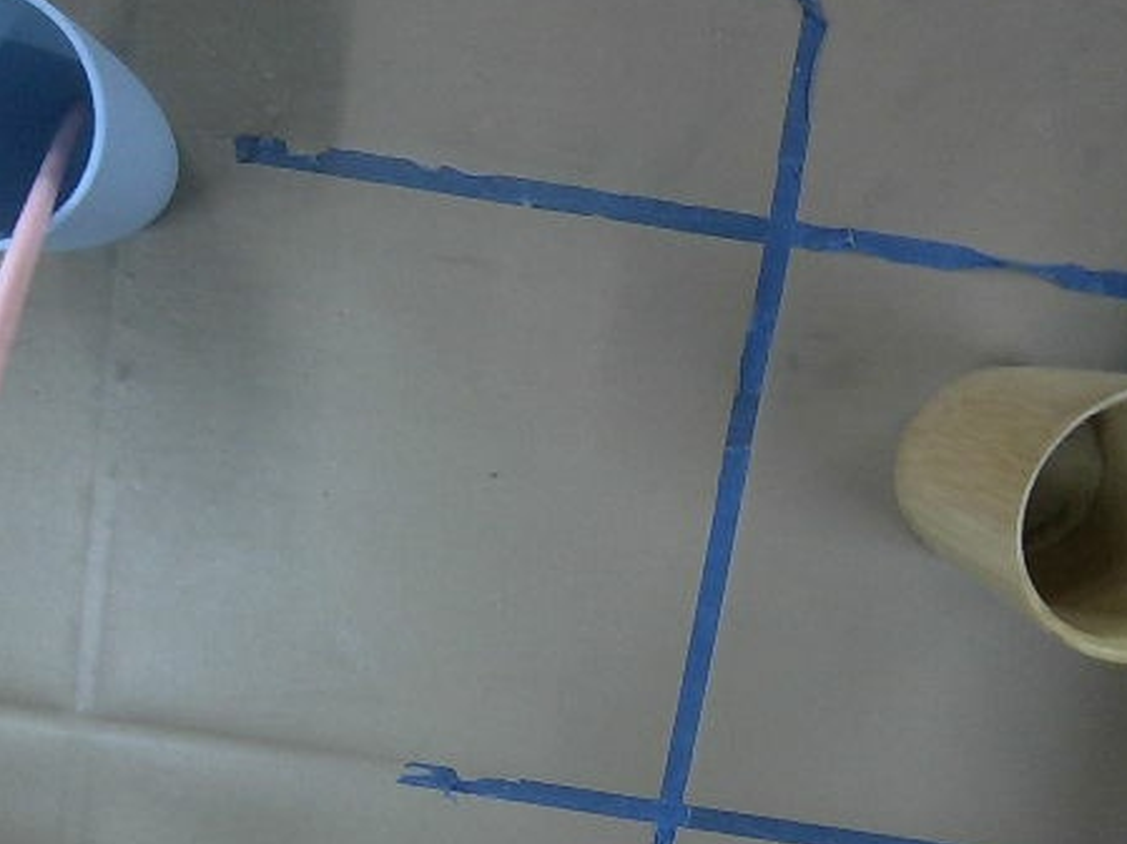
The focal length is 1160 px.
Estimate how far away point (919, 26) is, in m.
0.42
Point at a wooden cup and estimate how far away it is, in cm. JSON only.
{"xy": [1123, 506], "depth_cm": 42.1}
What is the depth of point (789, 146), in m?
0.43
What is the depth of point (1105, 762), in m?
0.47
